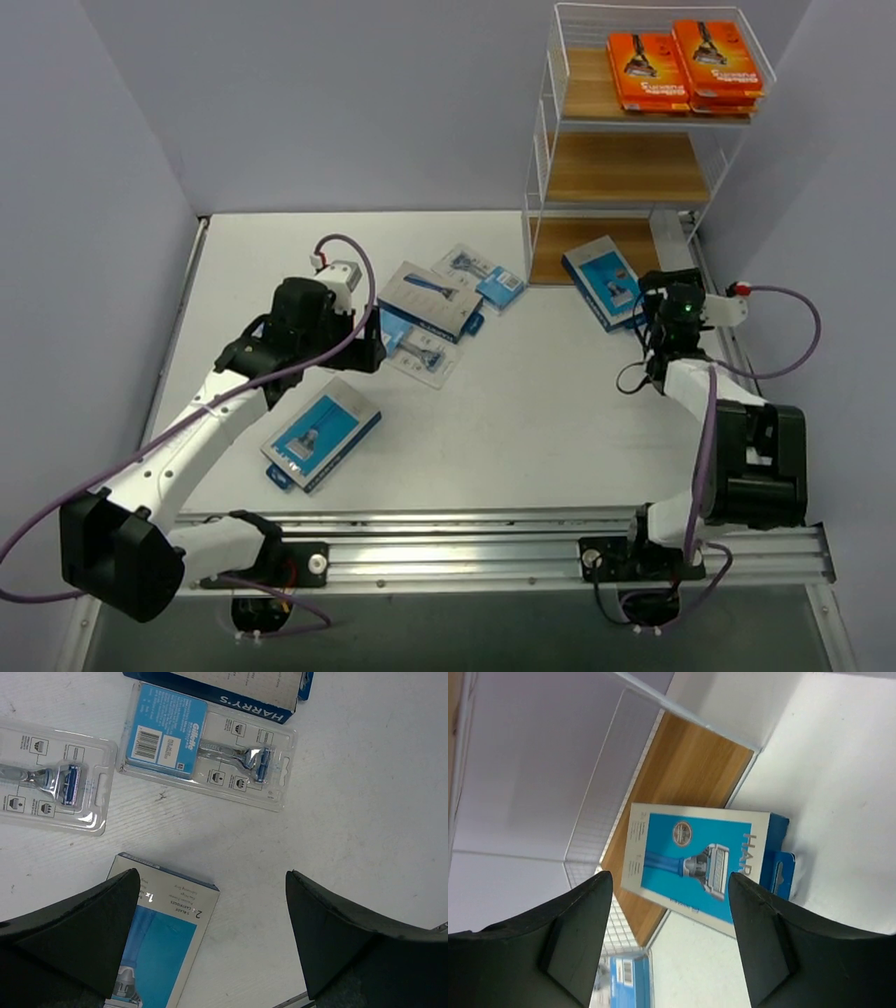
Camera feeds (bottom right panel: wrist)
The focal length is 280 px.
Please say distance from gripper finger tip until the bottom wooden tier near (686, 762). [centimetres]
23.8 centimetres
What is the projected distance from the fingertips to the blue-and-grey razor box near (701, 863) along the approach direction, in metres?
0.073 metres
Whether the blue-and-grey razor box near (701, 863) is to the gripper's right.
yes
